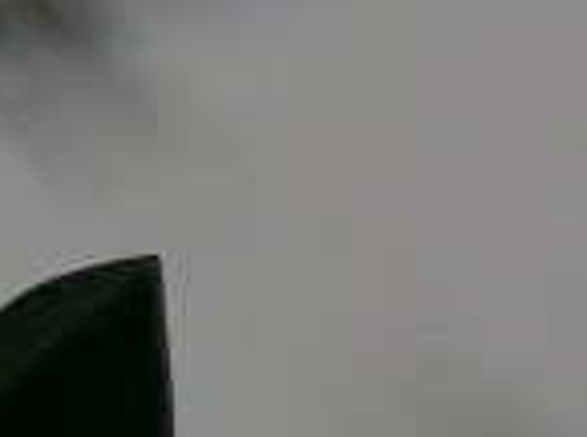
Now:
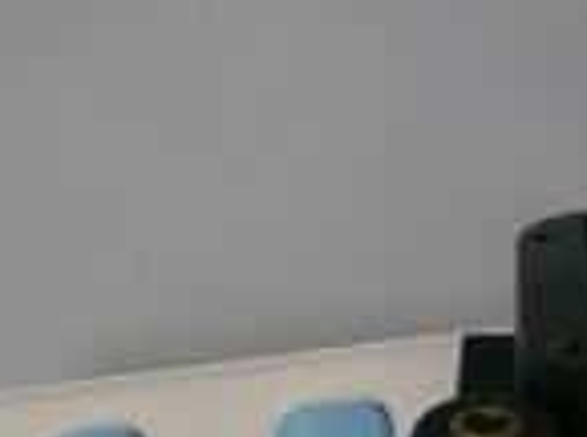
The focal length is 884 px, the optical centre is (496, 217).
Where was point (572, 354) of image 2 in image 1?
on the gripper
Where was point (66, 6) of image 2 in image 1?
out of view
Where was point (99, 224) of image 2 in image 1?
out of view
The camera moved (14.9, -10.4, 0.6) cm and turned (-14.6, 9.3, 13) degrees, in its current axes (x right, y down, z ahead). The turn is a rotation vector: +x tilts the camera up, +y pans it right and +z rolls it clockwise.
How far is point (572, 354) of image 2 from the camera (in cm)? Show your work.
Same point in image 1: it moves with the camera, so can't triangulate
Depth by eye ≈ 7.8 cm
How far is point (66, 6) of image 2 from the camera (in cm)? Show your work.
Same point in image 1: out of view, so can't triangulate
Depth by eye ≈ 22.0 cm
